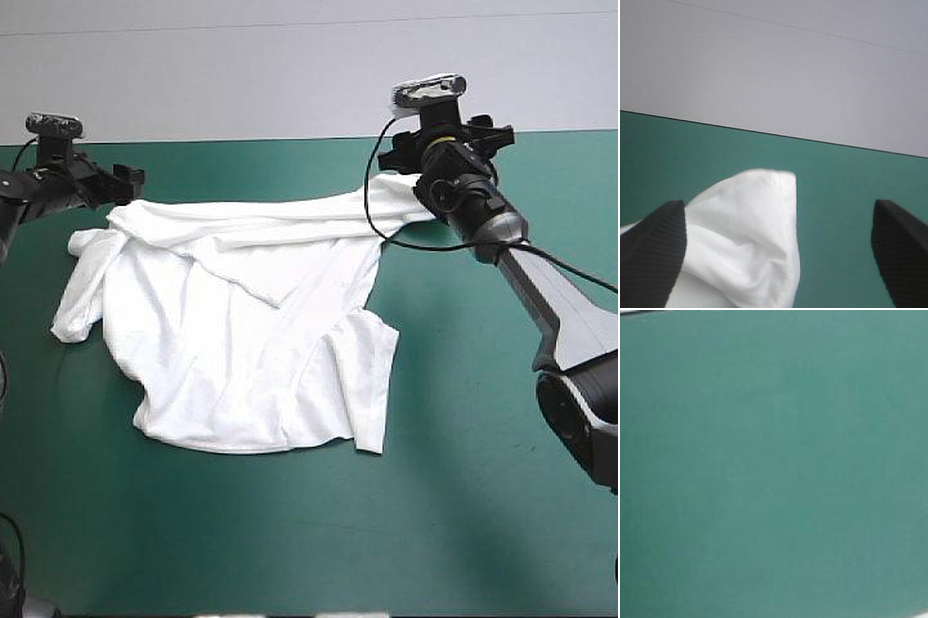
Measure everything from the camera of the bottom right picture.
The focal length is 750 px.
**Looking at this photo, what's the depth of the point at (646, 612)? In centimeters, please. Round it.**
26 centimeters from the camera.

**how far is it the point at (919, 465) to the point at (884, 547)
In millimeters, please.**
Around 43 millimeters.

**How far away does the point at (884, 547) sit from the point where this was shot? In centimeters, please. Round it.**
28 centimeters, roughly.

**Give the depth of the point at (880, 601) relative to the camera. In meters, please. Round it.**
Roughly 0.27 meters from the viewpoint.

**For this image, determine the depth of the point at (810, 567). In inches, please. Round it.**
Maybe 11 inches.

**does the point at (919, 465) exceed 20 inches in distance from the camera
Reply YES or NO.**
NO.

